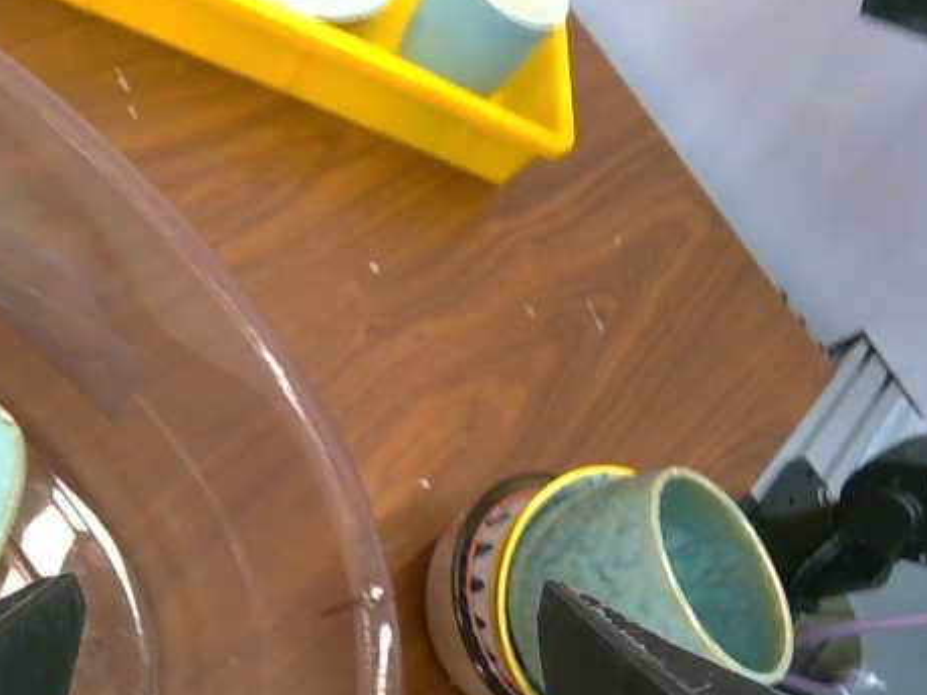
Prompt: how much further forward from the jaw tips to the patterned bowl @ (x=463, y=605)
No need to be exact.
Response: 114mm from the fingertips.

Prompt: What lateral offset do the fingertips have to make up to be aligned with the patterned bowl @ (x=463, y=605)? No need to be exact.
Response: Something like 62mm to the right.

